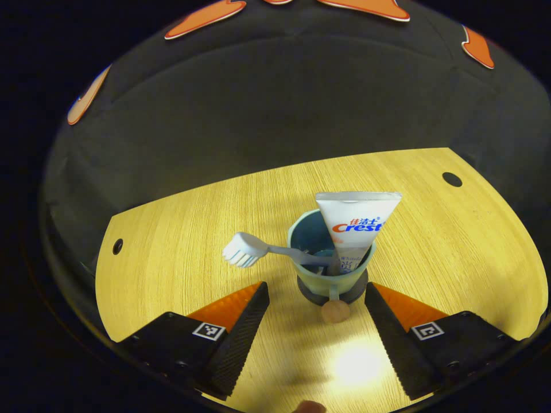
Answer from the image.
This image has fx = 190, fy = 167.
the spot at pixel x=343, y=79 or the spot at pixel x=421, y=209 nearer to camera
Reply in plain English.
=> Closer: the spot at pixel x=343, y=79
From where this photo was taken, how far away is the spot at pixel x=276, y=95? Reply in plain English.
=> Estimated at 25.4 centimeters.
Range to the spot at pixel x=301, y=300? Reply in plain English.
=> About 24.3 centimeters.
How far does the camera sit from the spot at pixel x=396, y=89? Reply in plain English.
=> The camera is 23.8 centimeters from the spot at pixel x=396, y=89.
